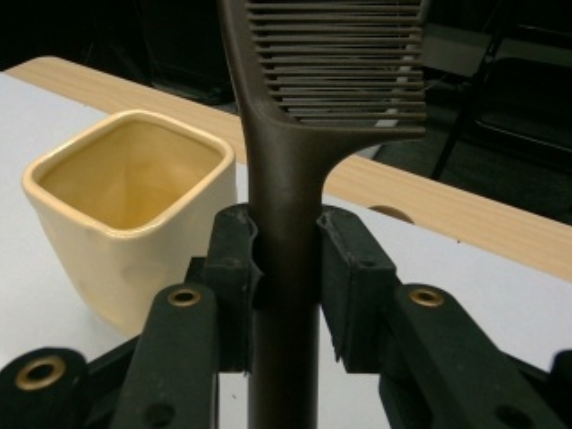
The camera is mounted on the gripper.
Can you estimate how far the comb at column 294, row 179 is from the spot at column 563, row 310? Reply in plain English. Don't guess: give 'NOT_FOUND' if it isn't shown.
=> The spot at column 563, row 310 and the comb at column 294, row 179 are 27.4 centimeters apart.
depth from camera for the cup at column 127, row 210
Reply in plain English. Don't guess: give 'NOT_FOUND' if it isn't shown.
=> The depth of the cup at column 127, row 210 is 24.3 centimeters.
